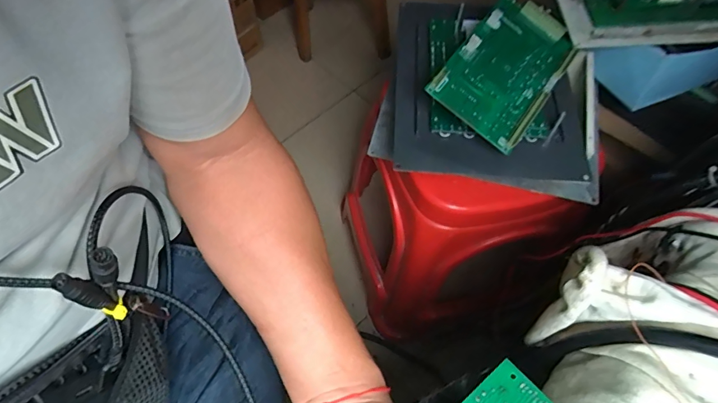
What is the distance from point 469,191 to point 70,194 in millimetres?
476

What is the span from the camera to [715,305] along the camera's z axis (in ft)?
0.978

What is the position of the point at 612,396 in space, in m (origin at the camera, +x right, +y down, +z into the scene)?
(0.158, 0.123, 0.283)

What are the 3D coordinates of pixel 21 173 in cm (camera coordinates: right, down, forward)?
(-14.6, -1.2, 18.2)

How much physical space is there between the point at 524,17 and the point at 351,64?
80.4cm

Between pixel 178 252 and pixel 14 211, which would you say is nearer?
pixel 14 211

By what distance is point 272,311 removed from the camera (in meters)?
0.316

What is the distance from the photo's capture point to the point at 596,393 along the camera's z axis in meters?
0.292

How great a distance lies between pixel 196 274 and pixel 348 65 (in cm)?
105.1

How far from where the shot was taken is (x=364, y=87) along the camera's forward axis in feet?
4.020

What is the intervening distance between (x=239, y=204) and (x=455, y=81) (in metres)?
0.310

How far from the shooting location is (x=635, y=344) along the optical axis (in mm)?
301

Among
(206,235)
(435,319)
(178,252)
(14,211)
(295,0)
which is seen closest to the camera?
(14,211)

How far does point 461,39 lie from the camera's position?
59.5 centimetres

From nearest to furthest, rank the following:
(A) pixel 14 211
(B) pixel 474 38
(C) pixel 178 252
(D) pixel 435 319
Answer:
(A) pixel 14 211 < (C) pixel 178 252 < (B) pixel 474 38 < (D) pixel 435 319

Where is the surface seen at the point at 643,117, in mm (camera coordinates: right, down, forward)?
(419, -125, 669)

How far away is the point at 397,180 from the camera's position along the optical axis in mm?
644

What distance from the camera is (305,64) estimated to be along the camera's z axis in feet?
4.214

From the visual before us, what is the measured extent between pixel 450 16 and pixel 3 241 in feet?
1.934

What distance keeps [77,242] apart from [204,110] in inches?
4.38

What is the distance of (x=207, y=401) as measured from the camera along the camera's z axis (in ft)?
1.171

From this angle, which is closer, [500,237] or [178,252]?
[178,252]

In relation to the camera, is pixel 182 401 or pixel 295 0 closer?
pixel 182 401
